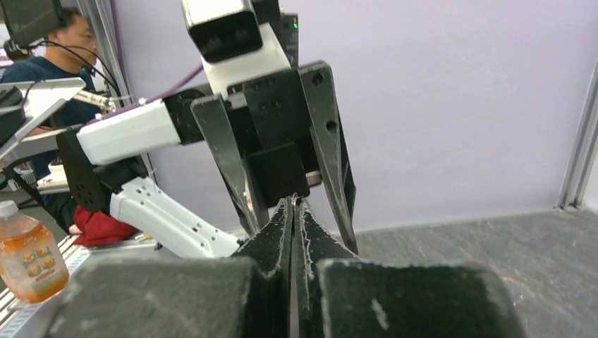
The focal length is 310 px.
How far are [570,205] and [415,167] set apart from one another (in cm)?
40.0

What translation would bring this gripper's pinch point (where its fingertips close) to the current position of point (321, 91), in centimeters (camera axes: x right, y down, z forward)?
(1.7, -6.8, 4.8)

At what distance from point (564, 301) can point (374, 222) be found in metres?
0.388

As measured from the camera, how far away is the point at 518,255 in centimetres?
57.7

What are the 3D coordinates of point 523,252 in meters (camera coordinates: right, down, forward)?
(0.437, 0.159, 0.583)

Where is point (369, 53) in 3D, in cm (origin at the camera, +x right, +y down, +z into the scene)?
(14.7, -23.8, 62.3)

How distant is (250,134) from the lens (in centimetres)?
22.0

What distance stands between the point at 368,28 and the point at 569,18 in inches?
15.54

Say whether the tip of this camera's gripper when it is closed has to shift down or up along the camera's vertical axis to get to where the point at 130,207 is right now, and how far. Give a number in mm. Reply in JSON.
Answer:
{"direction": "down", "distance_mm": 36}

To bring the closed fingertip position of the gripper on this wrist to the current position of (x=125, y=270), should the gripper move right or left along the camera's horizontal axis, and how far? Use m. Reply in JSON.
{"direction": "left", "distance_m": 0.017}

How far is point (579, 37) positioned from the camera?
61.2cm

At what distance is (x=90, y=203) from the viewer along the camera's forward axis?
1.420ft

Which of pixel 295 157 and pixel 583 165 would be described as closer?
pixel 295 157

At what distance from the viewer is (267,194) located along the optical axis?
239 mm

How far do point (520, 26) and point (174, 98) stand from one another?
2.213 ft

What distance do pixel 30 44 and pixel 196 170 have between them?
1.242 ft

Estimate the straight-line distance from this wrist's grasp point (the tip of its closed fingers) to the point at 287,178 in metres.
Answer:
0.087

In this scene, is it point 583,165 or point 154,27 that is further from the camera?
point 583,165

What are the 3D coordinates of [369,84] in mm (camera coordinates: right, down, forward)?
(154, -182, 648)

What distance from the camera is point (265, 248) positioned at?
0.277ft

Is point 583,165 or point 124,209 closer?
point 124,209

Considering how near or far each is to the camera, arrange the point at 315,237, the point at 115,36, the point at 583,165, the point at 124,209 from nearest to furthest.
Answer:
1. the point at 315,237
2. the point at 124,209
3. the point at 115,36
4. the point at 583,165

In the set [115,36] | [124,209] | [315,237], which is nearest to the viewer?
[315,237]

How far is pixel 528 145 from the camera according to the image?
0.706m

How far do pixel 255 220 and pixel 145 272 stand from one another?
156 millimetres

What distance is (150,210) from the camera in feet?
1.414

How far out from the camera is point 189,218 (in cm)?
45.2
